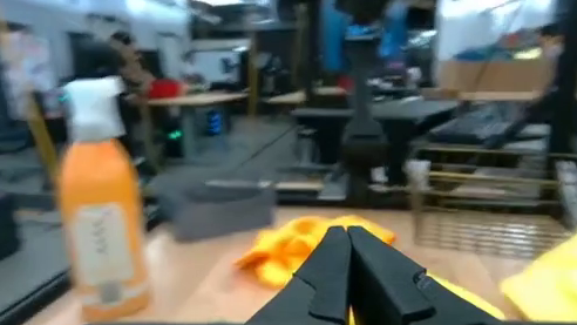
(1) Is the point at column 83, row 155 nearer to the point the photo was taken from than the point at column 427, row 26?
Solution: yes
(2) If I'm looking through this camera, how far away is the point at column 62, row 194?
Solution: Along the camera's viewing axis, the point at column 62, row 194 is 40 cm out.
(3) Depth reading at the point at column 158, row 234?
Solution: Looking through the camera, the point at column 158, row 234 is about 66 cm away.
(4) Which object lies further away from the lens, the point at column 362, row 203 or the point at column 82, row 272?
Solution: Comparing the point at column 82, row 272 and the point at column 362, row 203, the more distant object is the point at column 362, row 203.
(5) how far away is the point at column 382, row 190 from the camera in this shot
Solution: The point at column 382, row 190 sits 77 cm from the camera.
